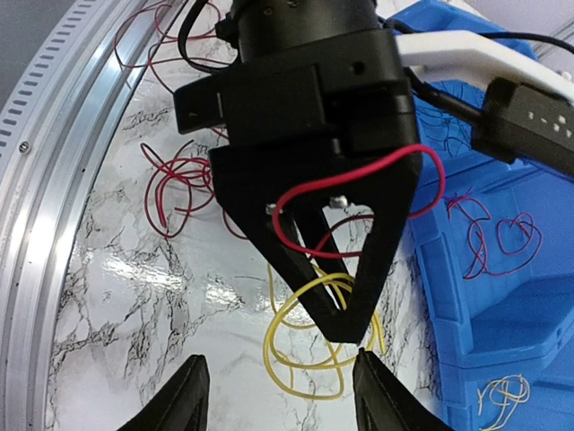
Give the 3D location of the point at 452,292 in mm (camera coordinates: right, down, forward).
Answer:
(135, 62, 211)

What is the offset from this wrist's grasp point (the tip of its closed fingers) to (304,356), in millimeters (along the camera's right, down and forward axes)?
(18, 59, 127)

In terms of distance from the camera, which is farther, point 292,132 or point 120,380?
point 120,380

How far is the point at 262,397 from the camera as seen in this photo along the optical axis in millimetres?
205

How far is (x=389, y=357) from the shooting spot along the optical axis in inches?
9.42

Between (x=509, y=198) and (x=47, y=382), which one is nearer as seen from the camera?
(x=47, y=382)

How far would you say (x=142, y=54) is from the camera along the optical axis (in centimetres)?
24.2

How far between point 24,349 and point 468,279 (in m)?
0.39

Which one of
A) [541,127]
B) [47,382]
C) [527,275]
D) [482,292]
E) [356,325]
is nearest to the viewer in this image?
[541,127]

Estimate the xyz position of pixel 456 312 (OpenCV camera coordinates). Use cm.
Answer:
(13.9, 7.7, 20.8)

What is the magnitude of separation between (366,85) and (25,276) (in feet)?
0.83

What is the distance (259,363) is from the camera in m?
0.21

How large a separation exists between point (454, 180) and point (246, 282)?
173 millimetres

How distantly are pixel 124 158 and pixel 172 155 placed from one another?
3.9 cm

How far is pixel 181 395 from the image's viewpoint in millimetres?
69

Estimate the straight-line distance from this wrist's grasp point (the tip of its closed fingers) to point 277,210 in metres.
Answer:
0.05

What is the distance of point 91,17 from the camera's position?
23.7cm

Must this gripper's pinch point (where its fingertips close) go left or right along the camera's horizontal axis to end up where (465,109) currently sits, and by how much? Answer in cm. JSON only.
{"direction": "right", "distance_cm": 6.2}

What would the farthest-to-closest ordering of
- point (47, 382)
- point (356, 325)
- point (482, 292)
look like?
point (482, 292) → point (47, 382) → point (356, 325)

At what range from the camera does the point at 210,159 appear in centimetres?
10.2

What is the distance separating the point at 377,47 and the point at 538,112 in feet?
0.19

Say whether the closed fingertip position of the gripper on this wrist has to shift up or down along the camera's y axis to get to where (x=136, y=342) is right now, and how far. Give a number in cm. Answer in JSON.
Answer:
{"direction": "down", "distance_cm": 4.0}

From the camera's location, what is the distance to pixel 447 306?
216mm

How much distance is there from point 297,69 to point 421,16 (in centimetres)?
22.8

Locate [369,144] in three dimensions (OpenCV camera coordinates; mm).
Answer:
(25, -19, 82)

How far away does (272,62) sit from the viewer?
0.267 feet

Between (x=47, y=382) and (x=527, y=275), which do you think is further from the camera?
(x=527, y=275)
